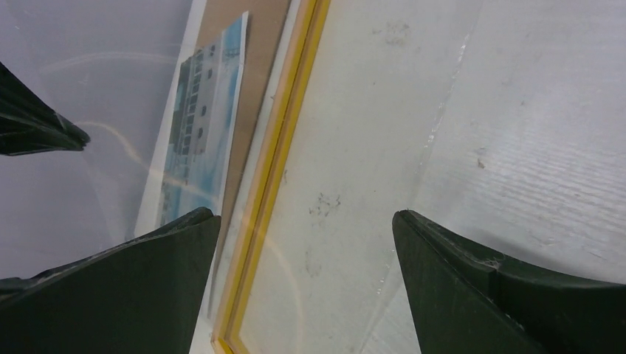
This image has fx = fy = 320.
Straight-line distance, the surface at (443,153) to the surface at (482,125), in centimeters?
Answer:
2.6 cm
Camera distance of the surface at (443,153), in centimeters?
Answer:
19.1 cm
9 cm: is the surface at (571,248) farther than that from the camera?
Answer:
yes
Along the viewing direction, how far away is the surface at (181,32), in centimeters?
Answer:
71.7 cm
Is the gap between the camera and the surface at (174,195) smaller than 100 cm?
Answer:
yes
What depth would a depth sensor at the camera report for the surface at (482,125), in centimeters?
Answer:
17.5 cm
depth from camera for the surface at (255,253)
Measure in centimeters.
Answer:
32.7 cm
